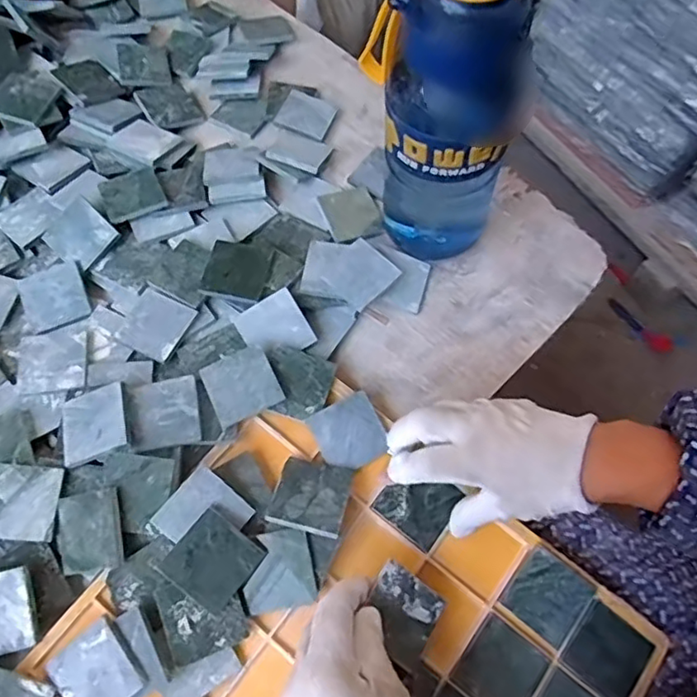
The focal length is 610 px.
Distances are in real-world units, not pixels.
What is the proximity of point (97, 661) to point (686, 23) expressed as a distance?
3.202 feet

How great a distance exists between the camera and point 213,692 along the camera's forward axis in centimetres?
38.9

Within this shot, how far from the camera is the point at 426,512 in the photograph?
0.425 metres

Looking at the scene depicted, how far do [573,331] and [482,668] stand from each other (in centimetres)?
74.5

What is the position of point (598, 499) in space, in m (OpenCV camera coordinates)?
(0.147, 0.089, 0.357)

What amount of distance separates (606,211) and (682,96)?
0.221 metres

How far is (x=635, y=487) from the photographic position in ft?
1.168

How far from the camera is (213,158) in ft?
1.775

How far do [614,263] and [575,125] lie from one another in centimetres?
25.2

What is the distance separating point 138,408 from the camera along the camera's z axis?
1.420 ft

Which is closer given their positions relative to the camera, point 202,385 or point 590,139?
point 202,385

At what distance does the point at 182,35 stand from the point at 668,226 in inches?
31.01

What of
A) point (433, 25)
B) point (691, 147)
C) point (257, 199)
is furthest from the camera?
point (691, 147)

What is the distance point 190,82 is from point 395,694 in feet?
1.816

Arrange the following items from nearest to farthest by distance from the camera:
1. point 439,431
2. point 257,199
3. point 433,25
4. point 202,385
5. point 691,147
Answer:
1. point 433,25
2. point 439,431
3. point 202,385
4. point 257,199
5. point 691,147

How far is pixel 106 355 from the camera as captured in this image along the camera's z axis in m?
0.470

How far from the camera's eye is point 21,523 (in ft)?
1.339

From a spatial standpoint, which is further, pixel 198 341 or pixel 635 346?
pixel 635 346

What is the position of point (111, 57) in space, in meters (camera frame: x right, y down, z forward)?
(-0.227, -0.279, 0.582)

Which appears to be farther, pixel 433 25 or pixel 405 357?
pixel 405 357

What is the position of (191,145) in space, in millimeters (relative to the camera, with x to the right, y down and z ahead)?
(-145, -187, 560)

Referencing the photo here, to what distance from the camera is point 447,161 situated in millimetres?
390

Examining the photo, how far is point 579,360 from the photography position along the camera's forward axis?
41.01 inches
